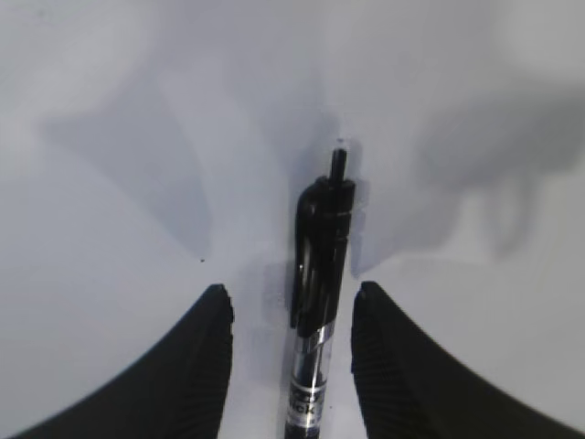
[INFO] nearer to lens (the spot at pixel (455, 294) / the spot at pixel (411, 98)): the spot at pixel (411, 98)
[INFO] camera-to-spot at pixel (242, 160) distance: 126 mm
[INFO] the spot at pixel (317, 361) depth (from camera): 141 mm
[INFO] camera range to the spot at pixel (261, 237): 134 mm
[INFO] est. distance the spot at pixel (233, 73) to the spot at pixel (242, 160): 23 mm
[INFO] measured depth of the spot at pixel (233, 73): 118 mm
